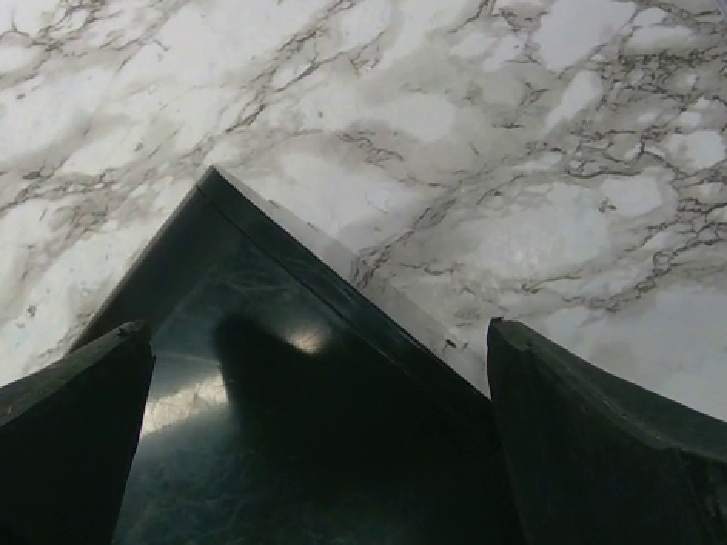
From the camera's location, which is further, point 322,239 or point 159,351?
point 322,239

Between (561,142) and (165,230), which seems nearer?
(165,230)

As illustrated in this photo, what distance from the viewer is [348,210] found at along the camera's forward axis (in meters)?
0.362

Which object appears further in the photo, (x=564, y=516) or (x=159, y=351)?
(x=159, y=351)

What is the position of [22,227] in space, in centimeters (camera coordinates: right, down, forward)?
(-23.4, -3.1, 40.3)

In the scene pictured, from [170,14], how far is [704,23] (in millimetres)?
328

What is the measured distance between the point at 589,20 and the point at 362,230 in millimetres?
178

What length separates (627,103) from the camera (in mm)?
339

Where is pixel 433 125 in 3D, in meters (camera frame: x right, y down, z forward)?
(0.041, -0.087, 0.357)

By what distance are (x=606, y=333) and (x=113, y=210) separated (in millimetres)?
311

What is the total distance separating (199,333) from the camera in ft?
0.569

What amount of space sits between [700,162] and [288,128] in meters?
0.236

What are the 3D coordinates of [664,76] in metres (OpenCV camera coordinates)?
(0.168, -0.109, 0.336)

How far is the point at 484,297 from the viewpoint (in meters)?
0.344

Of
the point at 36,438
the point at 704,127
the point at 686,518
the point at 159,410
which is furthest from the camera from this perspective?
the point at 704,127

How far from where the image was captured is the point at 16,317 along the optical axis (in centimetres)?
39.7

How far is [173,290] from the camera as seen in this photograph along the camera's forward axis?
17.8cm

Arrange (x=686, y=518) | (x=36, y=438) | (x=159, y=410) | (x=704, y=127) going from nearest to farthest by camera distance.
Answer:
(x=686, y=518), (x=36, y=438), (x=159, y=410), (x=704, y=127)

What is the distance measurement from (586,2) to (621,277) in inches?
6.33

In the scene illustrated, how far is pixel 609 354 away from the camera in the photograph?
32.9 cm

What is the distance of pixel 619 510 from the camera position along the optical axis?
3.24 inches

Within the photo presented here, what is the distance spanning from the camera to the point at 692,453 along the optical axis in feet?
0.228

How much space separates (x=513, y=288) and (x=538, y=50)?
14.0 cm
